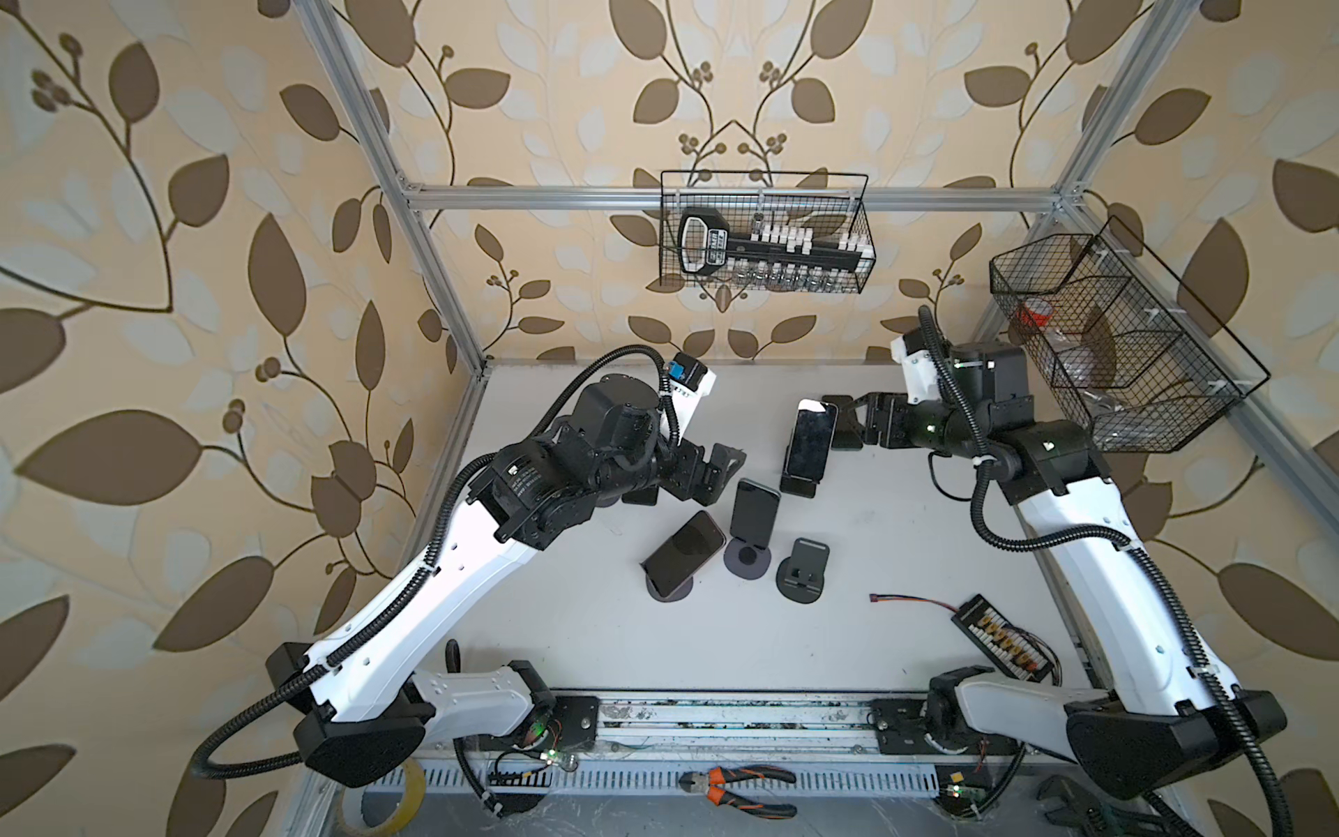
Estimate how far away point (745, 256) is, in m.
0.871
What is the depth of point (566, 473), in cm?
44.1
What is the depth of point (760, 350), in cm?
124.7
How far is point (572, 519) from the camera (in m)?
0.435
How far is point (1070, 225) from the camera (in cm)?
91.3
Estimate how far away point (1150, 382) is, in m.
0.730
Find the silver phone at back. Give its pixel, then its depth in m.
(807, 458), 0.954 m
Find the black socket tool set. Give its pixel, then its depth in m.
(707, 245), 0.863 m
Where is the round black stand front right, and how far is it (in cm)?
(793, 578), 84.5 cm
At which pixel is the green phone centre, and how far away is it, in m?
(757, 505), 0.797 m
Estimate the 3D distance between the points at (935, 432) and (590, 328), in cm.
82.9
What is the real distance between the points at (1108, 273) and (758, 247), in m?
0.547
